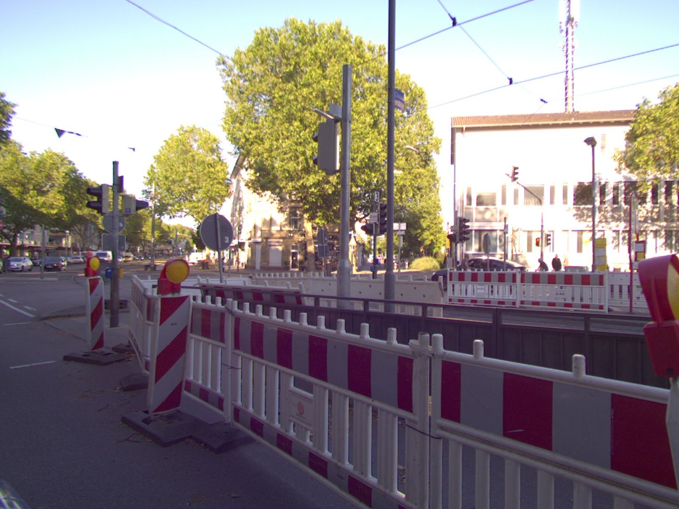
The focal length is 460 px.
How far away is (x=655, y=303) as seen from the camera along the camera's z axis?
459 inches

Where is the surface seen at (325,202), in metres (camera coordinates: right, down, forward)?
(-1.24, -4.58, 42.46)

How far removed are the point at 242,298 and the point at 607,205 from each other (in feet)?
122

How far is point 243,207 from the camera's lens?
66973mm

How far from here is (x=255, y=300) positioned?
19.9 feet

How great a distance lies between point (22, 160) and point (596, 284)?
246ft

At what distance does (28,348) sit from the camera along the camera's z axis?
7800 millimetres

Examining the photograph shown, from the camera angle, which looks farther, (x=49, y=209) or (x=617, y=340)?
(x=49, y=209)

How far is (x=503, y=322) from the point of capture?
35.6 feet

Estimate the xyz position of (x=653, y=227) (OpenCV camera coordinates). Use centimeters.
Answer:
(2412, -201, 3470)

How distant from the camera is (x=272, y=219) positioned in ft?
179

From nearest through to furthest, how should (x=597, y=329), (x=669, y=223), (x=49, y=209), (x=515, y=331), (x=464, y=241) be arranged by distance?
(x=515, y=331), (x=597, y=329), (x=464, y=241), (x=669, y=223), (x=49, y=209)

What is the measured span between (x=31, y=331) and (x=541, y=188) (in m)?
39.7

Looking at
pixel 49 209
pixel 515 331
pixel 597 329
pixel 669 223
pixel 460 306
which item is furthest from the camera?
pixel 49 209

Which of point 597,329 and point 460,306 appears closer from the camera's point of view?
point 460,306

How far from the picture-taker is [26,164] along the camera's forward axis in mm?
65612

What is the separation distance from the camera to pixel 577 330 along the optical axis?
956 centimetres

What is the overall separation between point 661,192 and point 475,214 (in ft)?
45.8

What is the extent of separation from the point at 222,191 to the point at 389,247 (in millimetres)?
56087

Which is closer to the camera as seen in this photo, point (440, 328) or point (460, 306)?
point (460, 306)

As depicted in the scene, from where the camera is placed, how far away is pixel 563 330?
967 centimetres

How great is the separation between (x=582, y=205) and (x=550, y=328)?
33.2 metres

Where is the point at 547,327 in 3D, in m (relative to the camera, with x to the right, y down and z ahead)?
(5.05, 1.73, 11.06)
